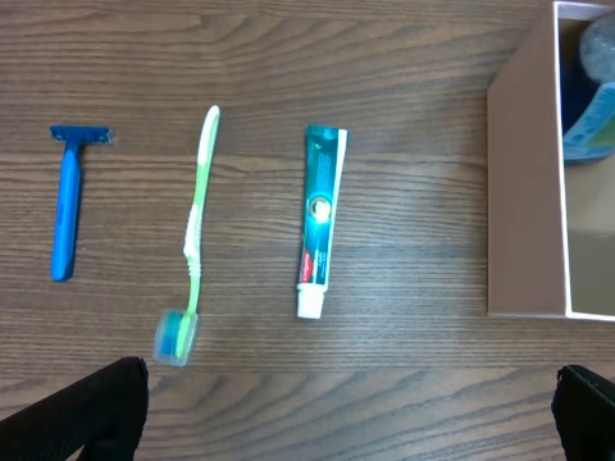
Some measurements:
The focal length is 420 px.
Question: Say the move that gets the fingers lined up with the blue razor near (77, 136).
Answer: It needs 201 mm to the left and 2 mm up.

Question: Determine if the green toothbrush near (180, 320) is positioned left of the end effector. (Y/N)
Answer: Y.

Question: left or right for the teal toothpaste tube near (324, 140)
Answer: Pretty sure it's left.

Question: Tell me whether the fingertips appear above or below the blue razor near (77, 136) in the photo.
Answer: In the photo, the fingertips are below the blue razor near (77, 136).

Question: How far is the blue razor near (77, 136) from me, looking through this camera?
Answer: 300 mm from the camera.

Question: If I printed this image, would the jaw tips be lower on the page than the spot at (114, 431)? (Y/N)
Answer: N.

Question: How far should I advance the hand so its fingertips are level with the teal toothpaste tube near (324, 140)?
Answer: Still 245 mm.

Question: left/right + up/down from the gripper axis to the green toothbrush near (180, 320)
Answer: The alignment correction needed for the green toothbrush near (180, 320) in gripper coordinates is 117 mm to the left and 105 mm down.

